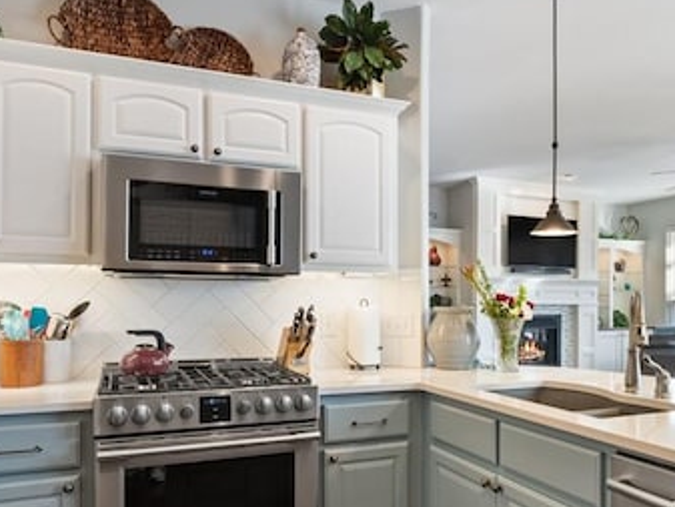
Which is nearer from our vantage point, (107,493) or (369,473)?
(107,493)

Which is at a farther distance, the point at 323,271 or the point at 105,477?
the point at 323,271

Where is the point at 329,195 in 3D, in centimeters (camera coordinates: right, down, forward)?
(-3, -25, 277)

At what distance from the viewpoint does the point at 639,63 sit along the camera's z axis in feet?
12.3

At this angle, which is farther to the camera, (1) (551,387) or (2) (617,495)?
(1) (551,387)

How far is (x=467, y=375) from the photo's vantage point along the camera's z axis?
2646mm

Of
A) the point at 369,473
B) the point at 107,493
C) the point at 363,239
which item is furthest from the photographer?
the point at 363,239

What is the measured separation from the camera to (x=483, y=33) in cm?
341

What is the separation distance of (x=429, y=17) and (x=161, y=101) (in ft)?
4.79

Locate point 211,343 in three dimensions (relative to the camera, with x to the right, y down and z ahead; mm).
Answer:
(-558, 413, 2788)

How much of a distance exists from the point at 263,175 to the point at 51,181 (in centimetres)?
78

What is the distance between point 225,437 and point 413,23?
2.19m

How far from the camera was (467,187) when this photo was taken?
25.0 ft

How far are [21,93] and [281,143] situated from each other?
3.17 feet

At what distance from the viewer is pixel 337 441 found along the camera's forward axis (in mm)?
2340

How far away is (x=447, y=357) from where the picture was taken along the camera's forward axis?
2.82m

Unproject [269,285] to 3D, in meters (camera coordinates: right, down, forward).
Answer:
(-0.31, 0.16, 2.91)

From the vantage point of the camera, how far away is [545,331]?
7.62 m

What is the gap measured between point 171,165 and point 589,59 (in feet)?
8.68

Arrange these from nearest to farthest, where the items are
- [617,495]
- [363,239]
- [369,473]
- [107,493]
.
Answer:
[617,495], [107,493], [369,473], [363,239]

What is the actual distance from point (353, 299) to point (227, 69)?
3.94 feet

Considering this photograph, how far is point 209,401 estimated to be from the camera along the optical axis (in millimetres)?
2105

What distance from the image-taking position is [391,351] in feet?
9.90
